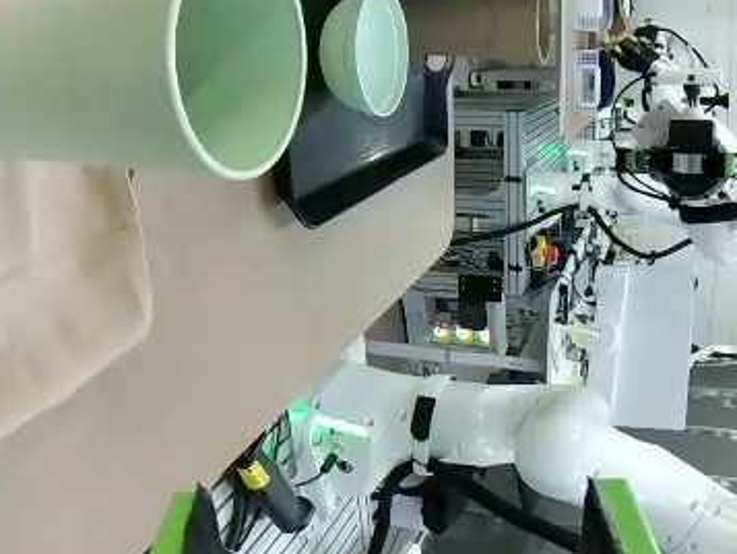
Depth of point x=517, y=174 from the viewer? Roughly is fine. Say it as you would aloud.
two hundred forty centimetres

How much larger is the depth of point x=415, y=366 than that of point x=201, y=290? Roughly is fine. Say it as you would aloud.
two hundred twenty-nine centimetres

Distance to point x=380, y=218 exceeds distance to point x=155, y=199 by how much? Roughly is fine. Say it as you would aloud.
thirty-four centimetres

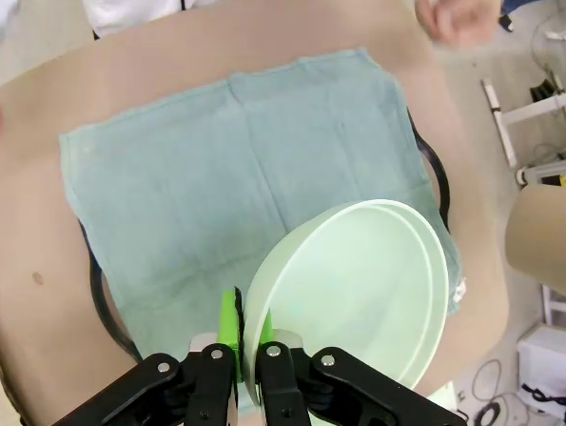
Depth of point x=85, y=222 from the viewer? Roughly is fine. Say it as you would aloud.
thirty centimetres

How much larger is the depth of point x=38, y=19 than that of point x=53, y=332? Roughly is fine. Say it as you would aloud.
seventy centimetres

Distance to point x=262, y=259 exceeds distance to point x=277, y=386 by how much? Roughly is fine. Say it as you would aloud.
twenty-seven centimetres

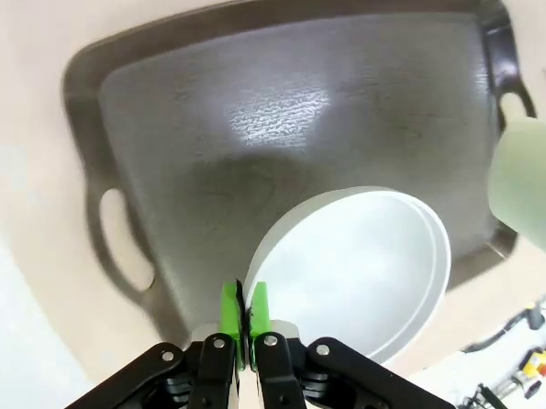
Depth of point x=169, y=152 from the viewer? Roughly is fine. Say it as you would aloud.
twenty-four centimetres

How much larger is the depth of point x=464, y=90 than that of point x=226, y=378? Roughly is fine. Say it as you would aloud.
eighteen centimetres

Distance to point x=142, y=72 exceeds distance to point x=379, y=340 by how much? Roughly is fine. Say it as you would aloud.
three centimetres

